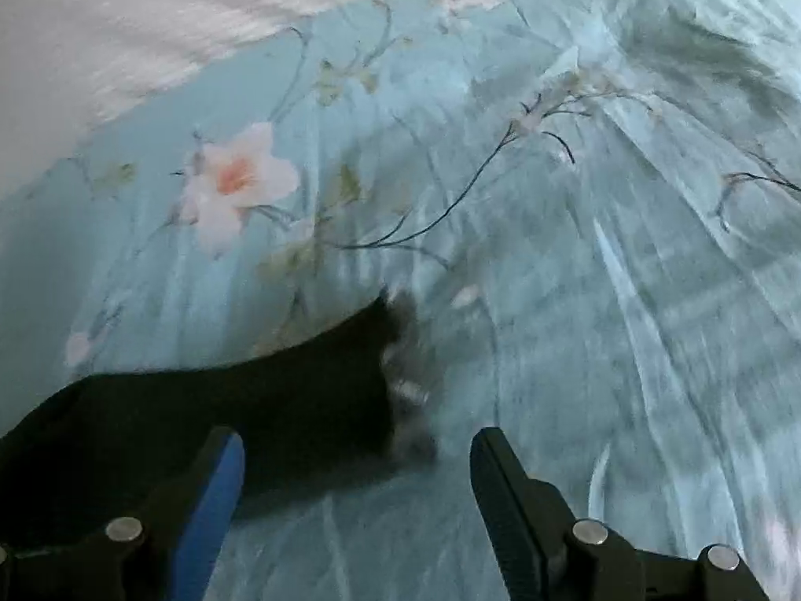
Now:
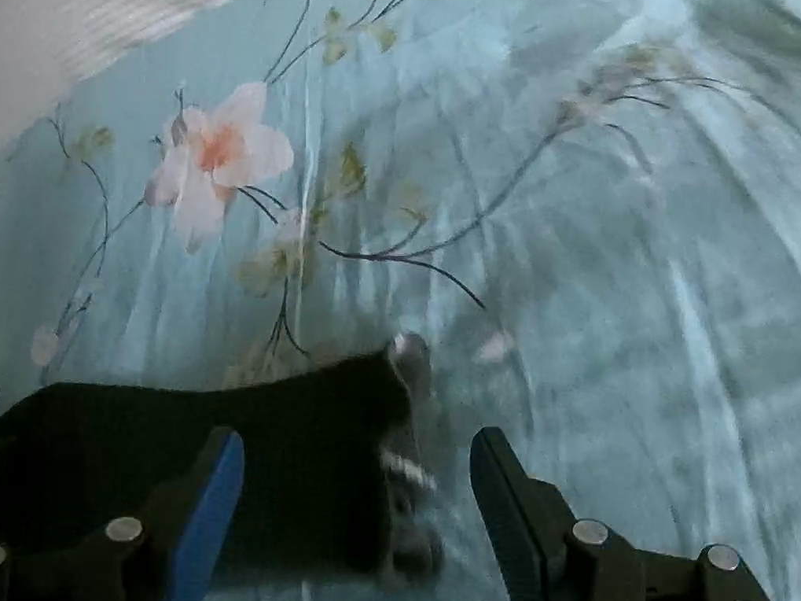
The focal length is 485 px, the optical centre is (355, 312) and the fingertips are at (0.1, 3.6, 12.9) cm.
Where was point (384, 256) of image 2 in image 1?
[377, 244]
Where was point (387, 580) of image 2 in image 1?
[396, 476]
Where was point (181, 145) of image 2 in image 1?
[201, 175]
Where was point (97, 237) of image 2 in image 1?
[125, 255]
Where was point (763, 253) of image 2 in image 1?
[667, 207]
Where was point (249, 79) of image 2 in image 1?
[258, 119]
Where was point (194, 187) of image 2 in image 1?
[215, 208]
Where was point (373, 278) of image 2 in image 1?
[369, 261]
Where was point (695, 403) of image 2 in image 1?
[620, 315]
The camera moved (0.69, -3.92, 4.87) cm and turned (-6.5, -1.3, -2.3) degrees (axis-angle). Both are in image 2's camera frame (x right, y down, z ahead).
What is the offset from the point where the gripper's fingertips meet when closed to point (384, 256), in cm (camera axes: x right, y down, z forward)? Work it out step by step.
Same point in image 1: (377, 244)
Lens distortion: small
Without the rotation = (377, 244) rotated by (6.5, 1.3, 2.3) degrees = (393, 188)
Shift in y = 188 - 256 = -68 px
Pixels from centre = 188 - 312 = -124 px
Depth = (focal length · move down - pixels from centre · move ahead) / shift = (485 · (-3.92) - (-124) · 4.87) / (-68) = (-1901.2 - (-603.88)) / (-68) = -1297.32 / (-68) = 19.1 cm
Right of the camera = (x - centre x) · depth / focal length = (384 - 355) · 19.1 / 485 = 1.1 cm
Down from the camera = (y - centre y) · depth / focal length = (256 - 312) · 19.1 / 485 = -2.2 cm
From the fingertips = (right, down, depth) - fingertips = (1.1, -2.2, 19.1) - (0.1, 3.6, 12.9) = (1.0, -5.8, 6.2) cm
Between the fingers? no
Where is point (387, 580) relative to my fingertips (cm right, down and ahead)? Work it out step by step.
Same point in image 1: (396, 476)
Lens distortion: too large to triangulate
Depth ≈ 13.3 cm
Right of the camera ≈ 1.0 cm
Down from the camera ≈ 8.3 cm
From the fingertips = (right, down, depth) - fingertips = (1.0, 8.3, 13.3) - (0.1, 3.6, 12.9) = (0.9, 4.7, 0.4) cm
Between the fingers? no
